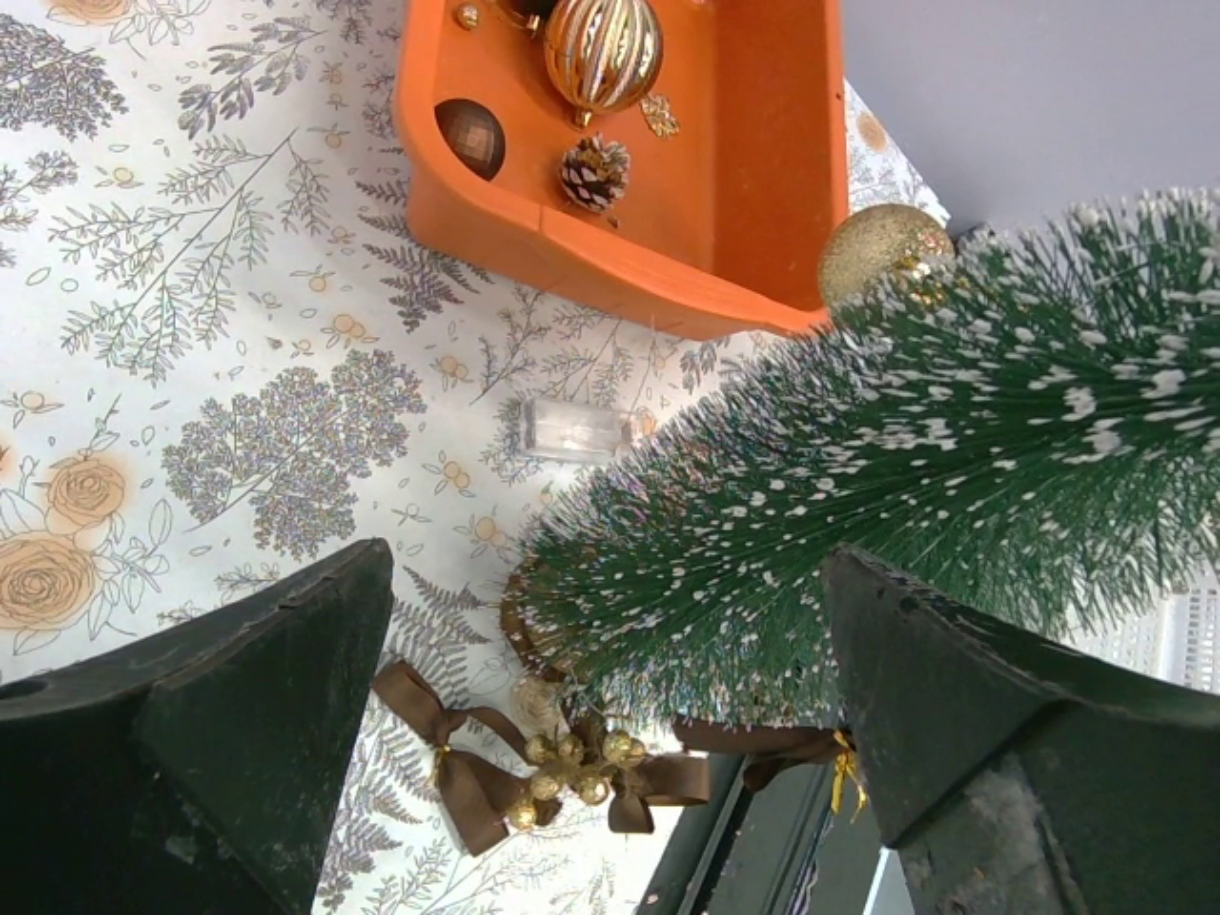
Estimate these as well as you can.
To separate the pine cone from the tree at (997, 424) by inserting the gripper between them, on which side of the pine cone does it enter in the image, right or left? Right
If the pine cone shifted slightly left in the frame, would the horizontal distance between the pine cone and the tree shrink? No
Does the pine cone miss out on being the less distant of it and the gold ball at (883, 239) from the lens? Yes
Could the gripper sweep through the whole left half of the photo and hit the gold ball? No
